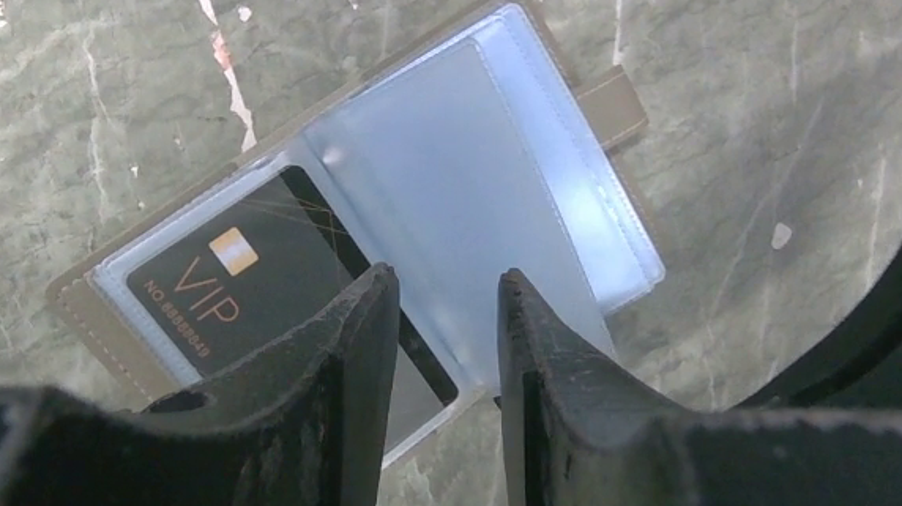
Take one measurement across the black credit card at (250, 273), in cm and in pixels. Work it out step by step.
Actual size ≈ 5.6 cm
Edges: (165, 331), (336, 217)
Size in pixels = √((336 − 165)² + (331 − 217)²) = 206 px
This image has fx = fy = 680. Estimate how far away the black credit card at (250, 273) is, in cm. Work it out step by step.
Depth = focal length × actual size ÷ size in pixels = 680 × 5.6 ÷ 206 = 18.5 cm
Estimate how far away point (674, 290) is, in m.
0.243
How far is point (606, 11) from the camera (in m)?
0.226
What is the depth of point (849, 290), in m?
0.270
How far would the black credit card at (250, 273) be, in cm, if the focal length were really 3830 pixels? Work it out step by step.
Depth = focal length × actual size ÷ size in pixels = 3830 × 5.6 ÷ 206 = 104.1 cm
